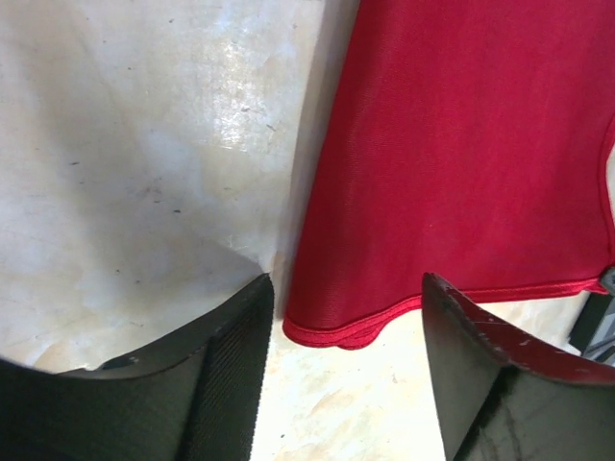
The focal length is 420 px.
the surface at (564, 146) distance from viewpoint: 23.1 cm.
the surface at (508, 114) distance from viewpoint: 18.7 cm.
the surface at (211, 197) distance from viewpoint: 12.9 cm.
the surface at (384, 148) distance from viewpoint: 14.8 cm.
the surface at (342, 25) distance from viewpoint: 12.8 cm.
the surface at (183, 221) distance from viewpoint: 12.7 cm.
